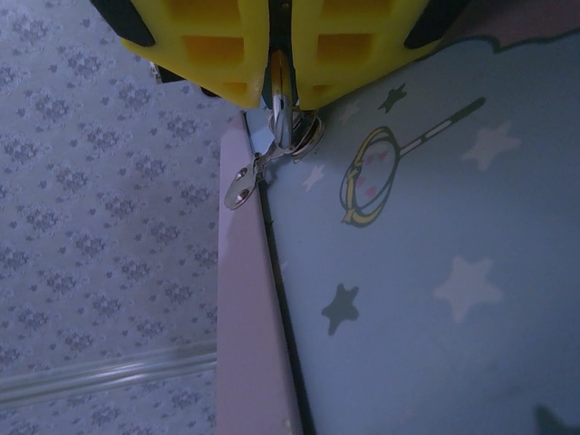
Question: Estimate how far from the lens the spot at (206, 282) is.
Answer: 65.9 cm

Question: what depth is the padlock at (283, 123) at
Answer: 8.2 cm

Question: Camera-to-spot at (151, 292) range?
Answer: 65.1 cm

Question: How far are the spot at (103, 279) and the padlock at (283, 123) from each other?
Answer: 65.7 cm

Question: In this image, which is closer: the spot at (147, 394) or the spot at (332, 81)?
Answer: the spot at (332, 81)

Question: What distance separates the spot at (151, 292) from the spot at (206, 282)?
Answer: 10.1 cm

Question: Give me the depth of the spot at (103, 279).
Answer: 63.6 cm

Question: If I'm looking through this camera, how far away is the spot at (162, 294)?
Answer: 65.4 cm

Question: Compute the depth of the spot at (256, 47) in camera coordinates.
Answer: 6.5 cm

